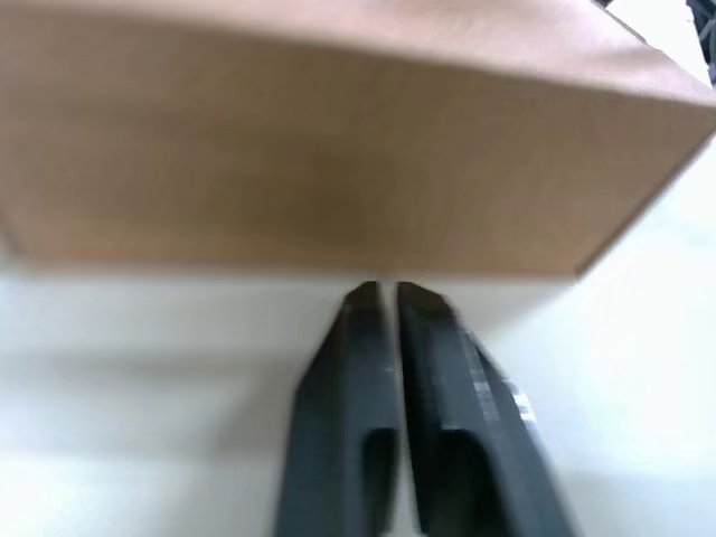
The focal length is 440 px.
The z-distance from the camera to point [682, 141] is 8.9 centimetres.
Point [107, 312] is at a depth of 9.1 centimetres.
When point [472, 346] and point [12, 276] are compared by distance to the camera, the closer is point [472, 346].
